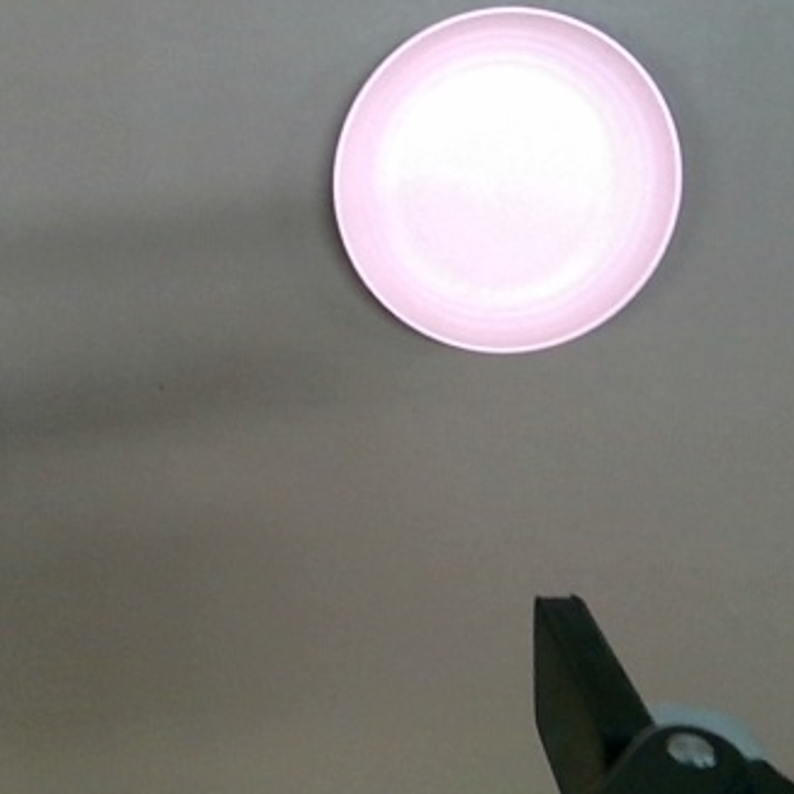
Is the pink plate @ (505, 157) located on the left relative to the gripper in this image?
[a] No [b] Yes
[a]
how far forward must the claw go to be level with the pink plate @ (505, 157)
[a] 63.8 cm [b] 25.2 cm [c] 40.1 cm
[c]
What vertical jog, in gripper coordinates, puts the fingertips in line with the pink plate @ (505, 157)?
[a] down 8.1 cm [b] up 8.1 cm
[b]
